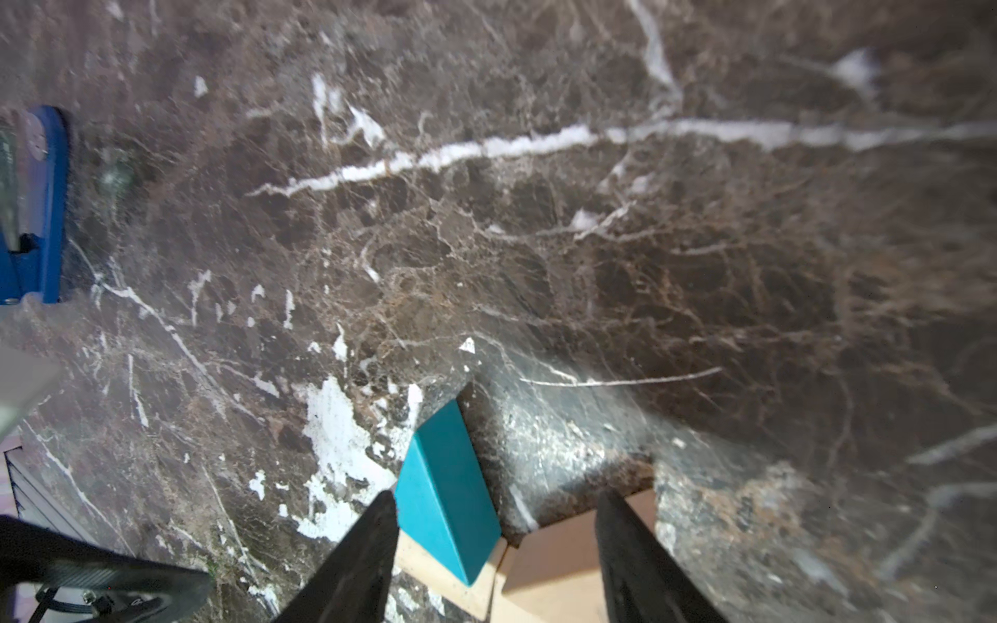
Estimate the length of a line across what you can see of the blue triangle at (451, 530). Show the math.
Real span ≈ 5.6 cm
Opposite edges: (416, 430), (470, 584)
Span in the image = √((470 - 416)² + (584 - 430)²) = 163 px
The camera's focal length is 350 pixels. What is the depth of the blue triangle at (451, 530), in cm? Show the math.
Distance from the camera = focal length · real span / span in the image = 350 · 5.6 / 163 = 12.0 cm
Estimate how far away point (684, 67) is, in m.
0.098
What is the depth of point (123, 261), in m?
0.242
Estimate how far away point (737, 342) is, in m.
0.105
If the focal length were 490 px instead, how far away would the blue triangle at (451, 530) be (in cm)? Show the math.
Distance from the camera = focal length · real span / span in the image = 490 · 5.6 / 163 = 16.8 cm
